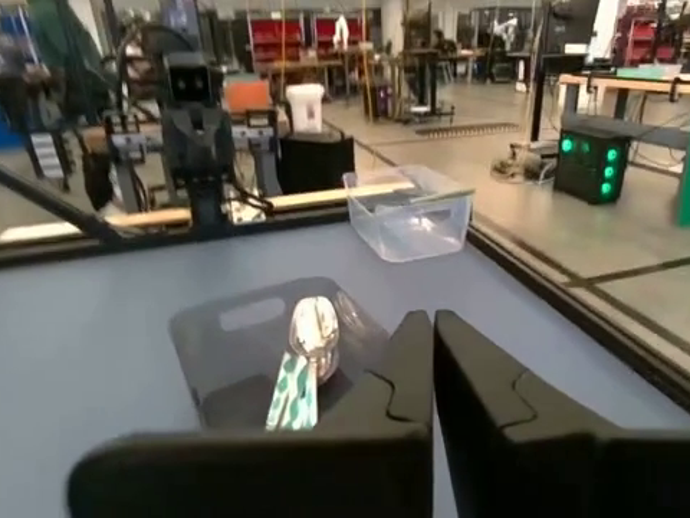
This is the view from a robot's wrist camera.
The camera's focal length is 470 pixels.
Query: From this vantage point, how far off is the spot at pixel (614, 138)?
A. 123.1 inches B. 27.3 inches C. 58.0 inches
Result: A. 123.1 inches
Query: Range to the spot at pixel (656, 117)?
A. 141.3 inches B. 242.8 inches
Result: A. 141.3 inches
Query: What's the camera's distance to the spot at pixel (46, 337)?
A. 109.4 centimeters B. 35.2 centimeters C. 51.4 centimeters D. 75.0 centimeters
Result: C. 51.4 centimeters
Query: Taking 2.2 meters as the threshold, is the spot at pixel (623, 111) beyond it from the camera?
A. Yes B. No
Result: A. Yes
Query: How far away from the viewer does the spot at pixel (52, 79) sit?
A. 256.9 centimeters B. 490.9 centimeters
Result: A. 256.9 centimeters
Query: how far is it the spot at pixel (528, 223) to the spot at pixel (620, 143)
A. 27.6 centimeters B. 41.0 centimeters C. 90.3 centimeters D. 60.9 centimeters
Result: C. 90.3 centimeters
